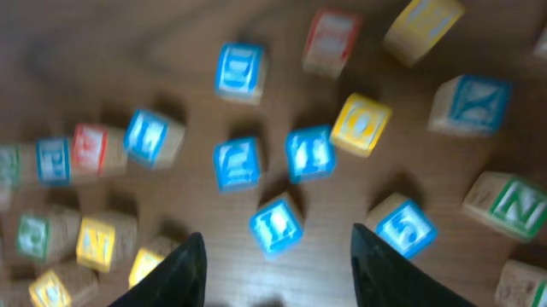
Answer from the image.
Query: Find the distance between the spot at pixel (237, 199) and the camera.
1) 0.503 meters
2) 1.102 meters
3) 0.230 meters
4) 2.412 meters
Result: 3)
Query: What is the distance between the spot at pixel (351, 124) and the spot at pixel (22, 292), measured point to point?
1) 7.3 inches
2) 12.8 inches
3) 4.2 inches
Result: 2)
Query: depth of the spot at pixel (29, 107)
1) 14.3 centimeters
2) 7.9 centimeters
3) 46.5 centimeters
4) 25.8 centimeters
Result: 4)
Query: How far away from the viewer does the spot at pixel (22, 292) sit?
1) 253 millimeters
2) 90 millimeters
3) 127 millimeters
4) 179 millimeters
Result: 1)
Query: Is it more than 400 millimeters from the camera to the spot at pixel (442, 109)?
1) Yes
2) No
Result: 2)
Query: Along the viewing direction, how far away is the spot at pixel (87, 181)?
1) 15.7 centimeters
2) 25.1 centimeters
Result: 2)
